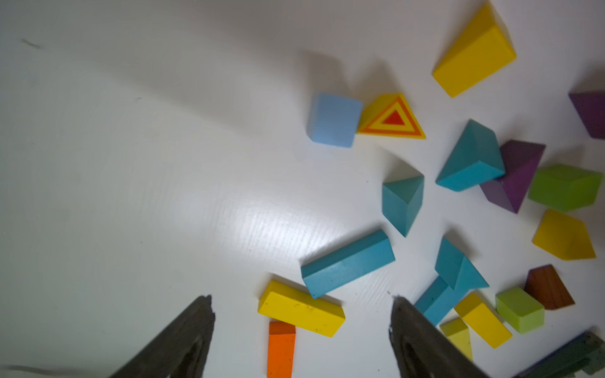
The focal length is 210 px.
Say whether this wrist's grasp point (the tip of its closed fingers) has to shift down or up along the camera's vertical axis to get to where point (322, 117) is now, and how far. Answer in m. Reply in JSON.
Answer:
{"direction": "up", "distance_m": 0.094}

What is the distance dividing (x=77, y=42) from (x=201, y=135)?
8.7 cm

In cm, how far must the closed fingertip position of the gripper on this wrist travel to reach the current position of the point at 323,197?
10.7

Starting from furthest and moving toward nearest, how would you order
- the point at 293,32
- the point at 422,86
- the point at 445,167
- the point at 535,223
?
the point at 535,223 > the point at 445,167 > the point at 422,86 > the point at 293,32

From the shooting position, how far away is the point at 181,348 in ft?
0.23

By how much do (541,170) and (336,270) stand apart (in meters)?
0.22

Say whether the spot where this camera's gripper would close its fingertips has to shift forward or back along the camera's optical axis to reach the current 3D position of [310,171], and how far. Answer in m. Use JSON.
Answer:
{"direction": "forward", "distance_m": 0.086}

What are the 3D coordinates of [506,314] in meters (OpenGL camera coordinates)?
(0.249, -0.144, -0.257)

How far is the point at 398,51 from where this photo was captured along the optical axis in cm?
15.8

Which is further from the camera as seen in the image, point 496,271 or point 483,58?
point 496,271

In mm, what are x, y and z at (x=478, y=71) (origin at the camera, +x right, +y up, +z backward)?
(128, 80, -153)

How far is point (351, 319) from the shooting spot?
9.77 inches

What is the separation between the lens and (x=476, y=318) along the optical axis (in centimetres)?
25.2

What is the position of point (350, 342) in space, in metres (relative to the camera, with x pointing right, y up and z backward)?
(0.060, -0.179, -0.262)

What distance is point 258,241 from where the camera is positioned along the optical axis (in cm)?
19.8

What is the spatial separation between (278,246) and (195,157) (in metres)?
0.10

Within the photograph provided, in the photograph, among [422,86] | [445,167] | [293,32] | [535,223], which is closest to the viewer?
[293,32]

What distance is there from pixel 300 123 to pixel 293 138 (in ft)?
0.04

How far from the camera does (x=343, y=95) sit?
16.4 centimetres

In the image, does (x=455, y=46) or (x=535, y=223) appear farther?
(x=535, y=223)

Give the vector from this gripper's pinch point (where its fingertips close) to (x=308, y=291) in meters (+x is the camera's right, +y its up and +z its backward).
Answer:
(0.006, -0.051, -0.128)

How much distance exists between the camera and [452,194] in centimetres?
20.7

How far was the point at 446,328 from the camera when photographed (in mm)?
266

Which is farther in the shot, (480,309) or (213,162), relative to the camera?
(480,309)

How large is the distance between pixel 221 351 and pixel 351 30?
0.32 meters

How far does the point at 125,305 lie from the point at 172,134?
16.8 cm

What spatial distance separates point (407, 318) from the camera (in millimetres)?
81
